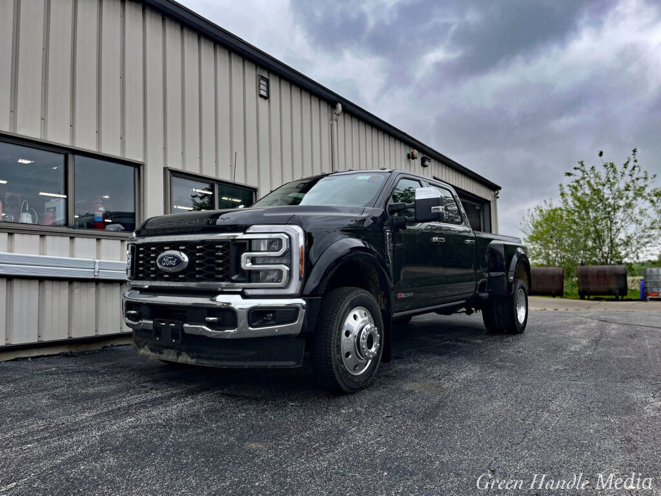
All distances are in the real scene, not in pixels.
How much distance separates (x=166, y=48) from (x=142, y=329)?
4.80 meters

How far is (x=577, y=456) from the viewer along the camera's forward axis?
96.8 inches

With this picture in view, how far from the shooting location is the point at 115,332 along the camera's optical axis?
602cm

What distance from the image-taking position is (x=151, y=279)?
147 inches

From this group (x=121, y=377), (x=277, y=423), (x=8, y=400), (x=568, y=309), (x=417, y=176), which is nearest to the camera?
(x=277, y=423)

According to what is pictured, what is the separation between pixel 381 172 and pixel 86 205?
377 centimetres

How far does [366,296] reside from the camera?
3771mm

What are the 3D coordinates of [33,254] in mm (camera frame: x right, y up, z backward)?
(-3311, -75, -5168)

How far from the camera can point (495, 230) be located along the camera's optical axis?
2036 cm

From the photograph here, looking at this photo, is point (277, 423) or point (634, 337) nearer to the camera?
point (277, 423)

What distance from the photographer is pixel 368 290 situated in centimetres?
412

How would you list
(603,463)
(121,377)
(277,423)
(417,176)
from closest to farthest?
(603,463)
(277,423)
(121,377)
(417,176)

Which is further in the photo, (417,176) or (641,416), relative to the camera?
(417,176)

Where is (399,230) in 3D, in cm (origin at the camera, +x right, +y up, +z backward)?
(65, 16, -439)

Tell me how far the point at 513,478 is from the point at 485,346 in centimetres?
380

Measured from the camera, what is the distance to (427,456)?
2.46 meters

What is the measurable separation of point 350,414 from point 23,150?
479 cm

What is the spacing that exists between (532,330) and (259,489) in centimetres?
631

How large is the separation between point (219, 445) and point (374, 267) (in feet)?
6.44

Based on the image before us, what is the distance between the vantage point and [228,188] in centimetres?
775

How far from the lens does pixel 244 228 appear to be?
3338mm

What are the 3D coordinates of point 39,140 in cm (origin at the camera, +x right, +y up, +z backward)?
(-334, 124, -534)
